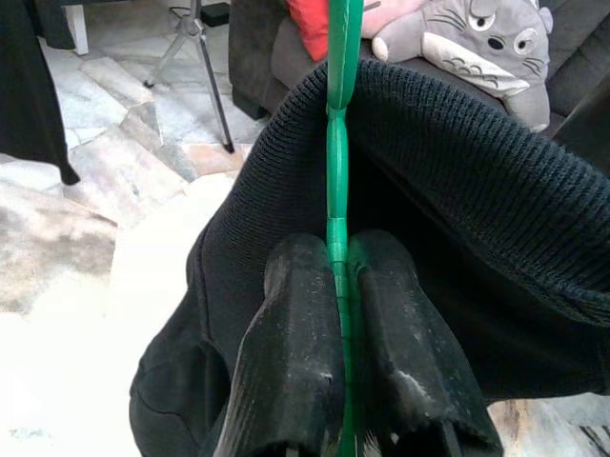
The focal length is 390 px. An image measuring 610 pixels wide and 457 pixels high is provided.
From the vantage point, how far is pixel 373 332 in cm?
6.2

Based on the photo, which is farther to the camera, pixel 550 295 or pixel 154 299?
pixel 154 299

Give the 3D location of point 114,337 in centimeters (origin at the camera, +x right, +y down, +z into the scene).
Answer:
(-40.3, 23.0, 79.0)

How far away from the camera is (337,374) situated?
0.057 m

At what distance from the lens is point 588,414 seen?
101.9cm

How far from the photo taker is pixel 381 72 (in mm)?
88

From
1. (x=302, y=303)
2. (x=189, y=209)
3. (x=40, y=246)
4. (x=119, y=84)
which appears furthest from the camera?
(x=119, y=84)

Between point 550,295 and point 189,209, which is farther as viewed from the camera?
point 189,209

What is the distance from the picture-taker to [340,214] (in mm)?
92

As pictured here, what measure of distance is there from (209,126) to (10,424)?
92.3 centimetres

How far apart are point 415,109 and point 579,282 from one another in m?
0.049

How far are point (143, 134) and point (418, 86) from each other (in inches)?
47.84

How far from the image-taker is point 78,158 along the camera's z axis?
3.373 ft

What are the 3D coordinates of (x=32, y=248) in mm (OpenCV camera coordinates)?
(-618, 49, 851)

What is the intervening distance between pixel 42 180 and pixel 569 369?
1.139m

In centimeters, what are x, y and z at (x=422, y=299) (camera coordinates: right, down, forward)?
(2.0, 1.3, 6.8)

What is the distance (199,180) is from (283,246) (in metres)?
1.076

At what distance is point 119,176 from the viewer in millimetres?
1030

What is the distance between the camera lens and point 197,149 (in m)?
1.180

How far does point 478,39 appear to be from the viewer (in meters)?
0.937

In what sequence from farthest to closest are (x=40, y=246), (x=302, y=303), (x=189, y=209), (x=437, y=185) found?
(x=189, y=209) → (x=40, y=246) → (x=437, y=185) → (x=302, y=303)

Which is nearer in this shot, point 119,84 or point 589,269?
point 589,269

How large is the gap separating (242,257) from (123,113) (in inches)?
49.09
